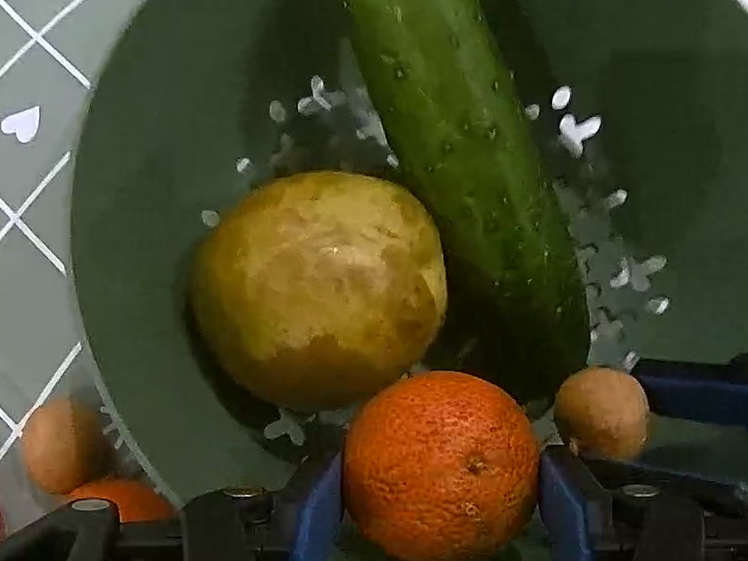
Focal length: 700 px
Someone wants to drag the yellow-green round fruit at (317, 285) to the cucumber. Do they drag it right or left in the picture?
right
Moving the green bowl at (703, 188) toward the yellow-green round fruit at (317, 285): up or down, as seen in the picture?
down
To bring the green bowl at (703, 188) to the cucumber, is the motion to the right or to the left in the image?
left
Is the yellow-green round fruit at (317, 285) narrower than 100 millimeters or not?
yes
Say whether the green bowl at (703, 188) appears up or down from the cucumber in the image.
down
